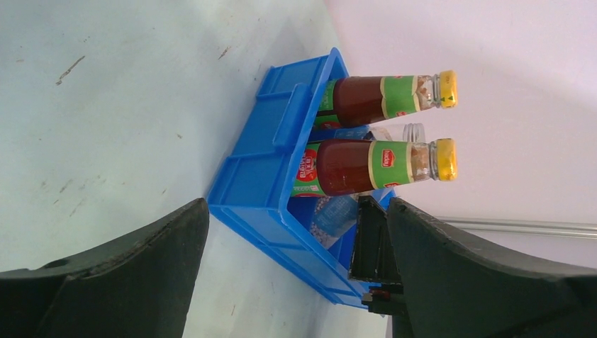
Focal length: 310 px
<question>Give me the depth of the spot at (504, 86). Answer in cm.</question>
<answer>53.4</answer>
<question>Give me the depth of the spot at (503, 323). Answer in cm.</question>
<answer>6.5</answer>
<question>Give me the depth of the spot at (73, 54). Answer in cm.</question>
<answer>18.2</answer>
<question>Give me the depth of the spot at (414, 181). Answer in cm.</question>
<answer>24.2</answer>
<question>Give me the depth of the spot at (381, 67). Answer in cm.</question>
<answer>57.6</answer>
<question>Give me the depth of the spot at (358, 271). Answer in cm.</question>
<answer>26.2</answer>
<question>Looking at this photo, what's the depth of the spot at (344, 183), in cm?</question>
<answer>25.7</answer>
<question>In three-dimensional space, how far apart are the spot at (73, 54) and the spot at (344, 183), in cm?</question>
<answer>20.6</answer>
